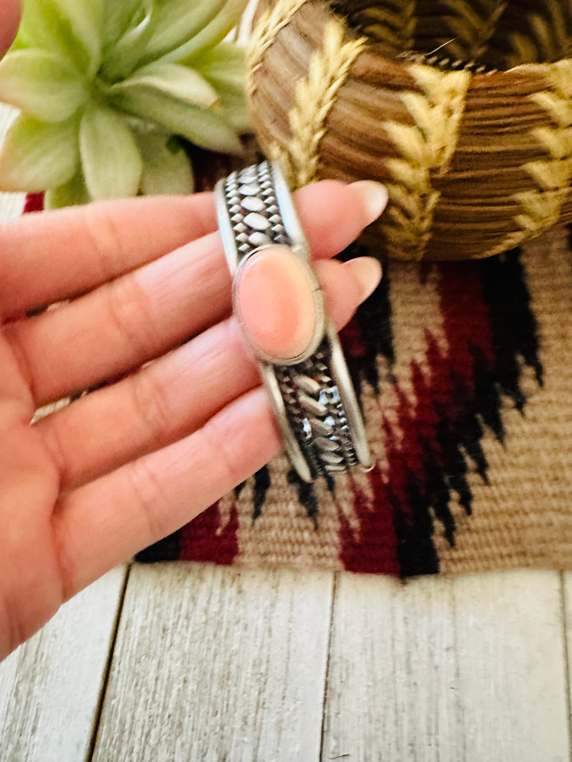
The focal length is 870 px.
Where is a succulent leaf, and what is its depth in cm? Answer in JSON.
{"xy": [181, 119], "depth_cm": 20.6}
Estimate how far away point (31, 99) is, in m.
0.19
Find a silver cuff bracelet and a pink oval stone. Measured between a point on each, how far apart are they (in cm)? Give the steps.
Silver cuff bracelet: pixel (322, 363), depth ~ 16.7 cm
Pink oval stone: pixel (277, 302), depth ~ 16.3 cm
Offset in the image plane ~ 1.4 cm
Depth offset = 16.7 - 16.3 = 0.4 cm
Straight-line distance = sqrt(offset in the image plane**2 + depth offset**2) = sqrt(1.4**2 + 0.4**2) = 1.5 cm
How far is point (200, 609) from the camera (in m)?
0.19
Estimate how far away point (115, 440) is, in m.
0.18
